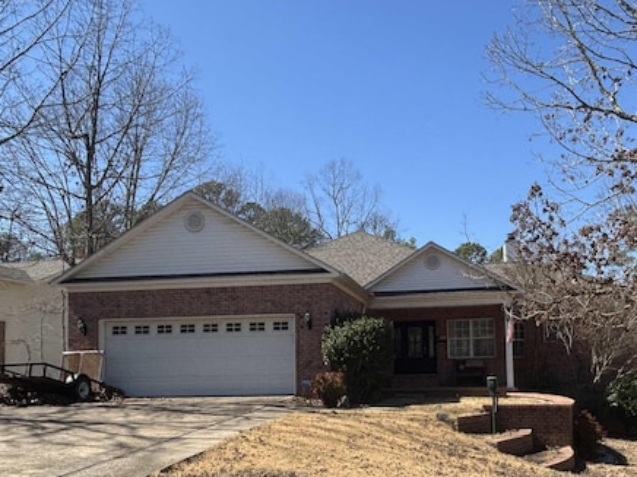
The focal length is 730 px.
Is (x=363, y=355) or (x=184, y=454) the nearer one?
(x=184, y=454)

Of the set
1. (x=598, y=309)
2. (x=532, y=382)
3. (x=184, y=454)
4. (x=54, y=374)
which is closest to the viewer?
(x=184, y=454)

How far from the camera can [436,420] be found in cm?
1341

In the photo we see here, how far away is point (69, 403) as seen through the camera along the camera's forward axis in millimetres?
16901

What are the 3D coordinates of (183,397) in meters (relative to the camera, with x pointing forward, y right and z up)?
(18.59, -3.38, -4.00)

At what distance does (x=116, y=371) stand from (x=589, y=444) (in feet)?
38.6

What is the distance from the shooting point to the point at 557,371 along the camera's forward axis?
22.0 meters

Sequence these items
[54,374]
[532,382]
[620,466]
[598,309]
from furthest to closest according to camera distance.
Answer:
[54,374] > [532,382] > [620,466] > [598,309]

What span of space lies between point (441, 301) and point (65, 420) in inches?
449

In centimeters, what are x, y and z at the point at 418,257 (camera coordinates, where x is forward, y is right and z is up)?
(2178, 301, -57)

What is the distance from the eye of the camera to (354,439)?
10.9 metres

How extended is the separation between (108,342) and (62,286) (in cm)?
197

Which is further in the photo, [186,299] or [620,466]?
[186,299]

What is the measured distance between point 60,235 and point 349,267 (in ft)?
31.4

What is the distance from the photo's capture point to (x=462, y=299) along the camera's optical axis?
2086 cm

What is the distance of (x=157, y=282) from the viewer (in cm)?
1905

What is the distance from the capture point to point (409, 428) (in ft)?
41.2

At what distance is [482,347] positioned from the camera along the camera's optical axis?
2230 centimetres

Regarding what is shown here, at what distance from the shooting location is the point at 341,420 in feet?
40.5

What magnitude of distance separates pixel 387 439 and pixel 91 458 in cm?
451

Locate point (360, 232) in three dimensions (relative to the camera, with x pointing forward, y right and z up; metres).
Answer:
(29.16, 1.67, 0.23)

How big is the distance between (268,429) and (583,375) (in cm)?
1363

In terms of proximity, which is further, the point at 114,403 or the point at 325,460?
the point at 114,403
